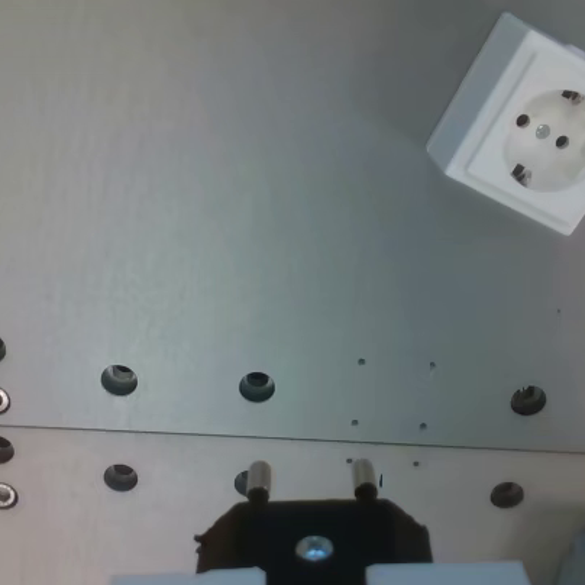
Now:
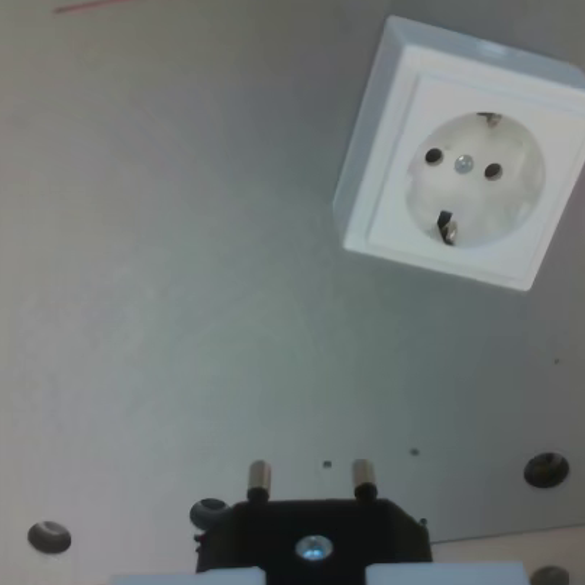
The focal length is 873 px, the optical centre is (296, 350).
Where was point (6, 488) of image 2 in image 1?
[96, 329]
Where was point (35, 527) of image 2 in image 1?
[109, 369]
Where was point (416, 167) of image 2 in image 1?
[512, 123]
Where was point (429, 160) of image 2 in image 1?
[518, 122]
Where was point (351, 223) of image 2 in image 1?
[456, 153]
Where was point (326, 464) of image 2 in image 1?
[360, 360]
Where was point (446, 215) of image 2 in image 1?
[520, 167]
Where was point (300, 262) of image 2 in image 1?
[387, 189]
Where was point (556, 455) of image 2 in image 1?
[538, 389]
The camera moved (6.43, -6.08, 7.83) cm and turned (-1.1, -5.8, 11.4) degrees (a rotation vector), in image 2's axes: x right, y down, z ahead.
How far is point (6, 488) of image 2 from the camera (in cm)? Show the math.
Same point in image 1: (96, 329)
Lens distortion: small
With the camera's turn undone = (96, 329) rotated by (1.1, 5.8, -11.4) degrees = (185, 343)
Parallax in x = 185 − 6 = 179 px
Pixels from centre = 185 − 296 = -111 px
Depth = (focal length × move right − pixels from centre × move ahead) / parallax = (873 × 6.43 − (-111) × 7.83) / 179 = (5613.39 − (-869.13)) / 179 = 6482.52 / 179 = 36.2 cm
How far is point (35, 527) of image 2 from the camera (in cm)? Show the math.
Same point in image 1: (109, 369)
Lens distortion: small
With the camera's turn undone = (109, 369) rotated by (1.1, 5.8, -11.4) degrees = (205, 379)
Parallax in x = 205 − 35 = 170 px
Pixels from centre = 205 − 296 = -91 px
Depth = (focal length × move right − pixels from centre × move ahead) / parallax = (873 × 6.43 − (-91) × 7.83) / 170 = (5613.39 − (-712.53)) / 170 = 6325.92 / 170 = 37.2 cm
